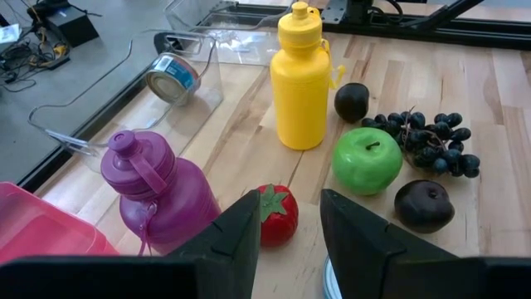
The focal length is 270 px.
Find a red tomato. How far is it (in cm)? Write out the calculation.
Location: (278, 213)
Endpoints: (277, 184), (280, 245)
Apparent size = sqrt((280 - 277)**2 + (245 - 184)**2) = 61 px
True size ~ 6.5 cm
Distance = focal length * true size / apparent size = 270 * 6.5 / 61 = 28.8 cm
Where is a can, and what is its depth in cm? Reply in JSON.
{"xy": [172, 78], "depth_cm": 43.4}
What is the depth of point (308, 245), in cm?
31.0
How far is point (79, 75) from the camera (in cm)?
233.5
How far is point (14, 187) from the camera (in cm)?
33.3
